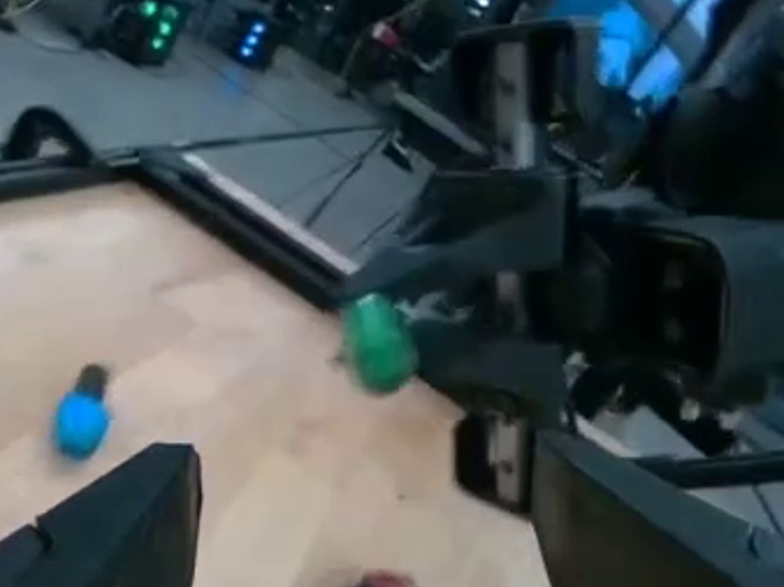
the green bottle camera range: 207mm
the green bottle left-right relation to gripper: Right
